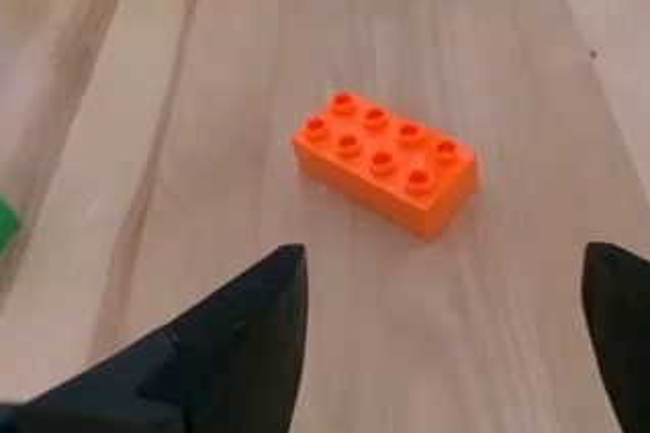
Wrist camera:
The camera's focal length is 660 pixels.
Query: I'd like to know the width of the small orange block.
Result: approx. 3.4 cm
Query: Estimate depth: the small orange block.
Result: approx. 22.6 cm
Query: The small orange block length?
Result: approx. 6.5 cm
